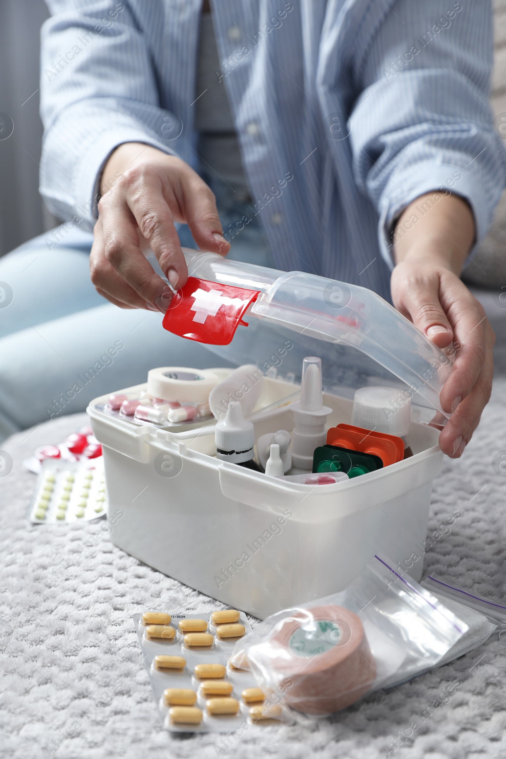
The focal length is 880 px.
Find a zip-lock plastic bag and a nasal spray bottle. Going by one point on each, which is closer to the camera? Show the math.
Zip-lock plastic bag: pixel (351, 642), depth ≈ 50.3 cm
Nasal spray bottle: pixel (308, 416), depth ≈ 62.8 cm
Compare the depths: 50.3 < 62.8
Answer: zip-lock plastic bag
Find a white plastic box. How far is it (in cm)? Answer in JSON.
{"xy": [261, 510], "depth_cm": 56.1}
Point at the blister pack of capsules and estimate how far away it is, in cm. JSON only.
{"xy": [202, 672], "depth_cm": 53.7}
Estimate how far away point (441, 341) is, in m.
0.61
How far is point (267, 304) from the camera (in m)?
0.60
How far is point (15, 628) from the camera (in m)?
0.59
